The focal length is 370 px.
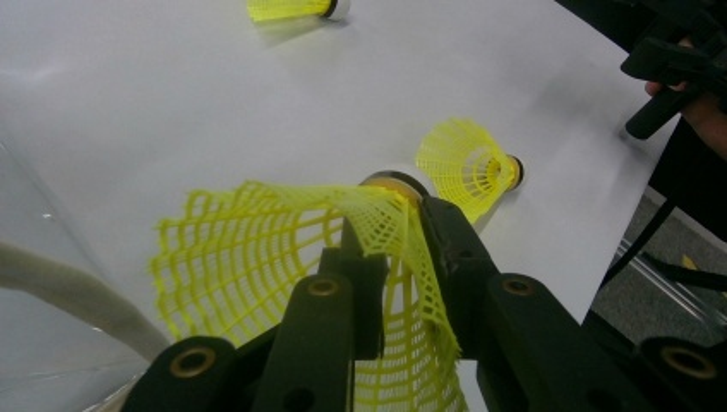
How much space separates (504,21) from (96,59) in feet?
1.279

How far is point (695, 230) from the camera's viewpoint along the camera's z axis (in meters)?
1.441

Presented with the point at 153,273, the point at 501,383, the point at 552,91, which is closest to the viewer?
the point at 501,383

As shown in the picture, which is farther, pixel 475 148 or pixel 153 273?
pixel 475 148

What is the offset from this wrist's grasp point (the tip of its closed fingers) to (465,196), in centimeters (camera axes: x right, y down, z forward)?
(6.0, -1.4, 14.4)

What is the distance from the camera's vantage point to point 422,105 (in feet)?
0.990

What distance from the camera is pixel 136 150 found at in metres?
0.213

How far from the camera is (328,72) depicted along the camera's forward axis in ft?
0.955

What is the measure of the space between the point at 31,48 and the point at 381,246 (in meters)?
0.272

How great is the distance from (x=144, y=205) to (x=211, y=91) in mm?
93

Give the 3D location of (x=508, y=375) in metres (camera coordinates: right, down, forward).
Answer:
(0.026, 0.030, 0.065)

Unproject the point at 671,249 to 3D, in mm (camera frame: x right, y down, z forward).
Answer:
(1122, 160, 1349)

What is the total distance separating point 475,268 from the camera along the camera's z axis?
78 millimetres

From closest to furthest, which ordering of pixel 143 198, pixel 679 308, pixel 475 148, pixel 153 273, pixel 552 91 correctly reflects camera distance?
pixel 153 273, pixel 143 198, pixel 475 148, pixel 552 91, pixel 679 308

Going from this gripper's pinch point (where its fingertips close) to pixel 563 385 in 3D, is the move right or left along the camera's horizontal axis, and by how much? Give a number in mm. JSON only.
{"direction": "right", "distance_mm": 17}

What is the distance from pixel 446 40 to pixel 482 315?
1.132 feet

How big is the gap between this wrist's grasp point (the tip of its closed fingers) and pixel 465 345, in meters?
0.042

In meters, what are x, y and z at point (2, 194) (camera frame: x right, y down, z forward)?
(-0.175, -0.005, 0.179)

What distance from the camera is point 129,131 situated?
0.218 meters

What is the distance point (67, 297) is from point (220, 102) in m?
0.189

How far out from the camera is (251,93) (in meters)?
0.259

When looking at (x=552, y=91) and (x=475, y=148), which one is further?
(x=552, y=91)

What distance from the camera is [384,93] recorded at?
0.975 ft

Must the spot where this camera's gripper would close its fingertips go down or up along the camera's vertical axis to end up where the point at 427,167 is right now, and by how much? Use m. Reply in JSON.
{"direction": "up", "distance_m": 0.034}

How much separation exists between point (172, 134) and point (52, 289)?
0.548ft

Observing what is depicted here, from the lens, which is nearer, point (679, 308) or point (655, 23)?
point (655, 23)

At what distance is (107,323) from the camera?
105 mm
